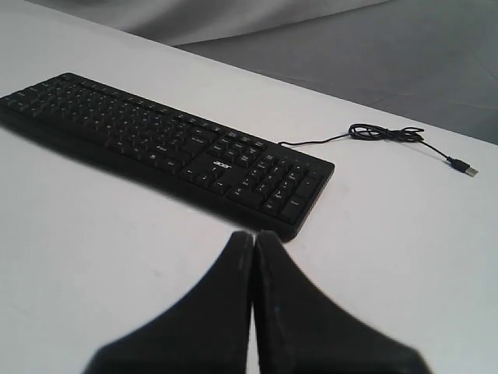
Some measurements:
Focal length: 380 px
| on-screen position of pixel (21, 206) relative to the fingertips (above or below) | above |
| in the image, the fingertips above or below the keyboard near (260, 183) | below |
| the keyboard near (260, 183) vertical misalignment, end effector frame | 81 millimetres down |
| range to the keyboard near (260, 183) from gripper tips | 289 millimetres |
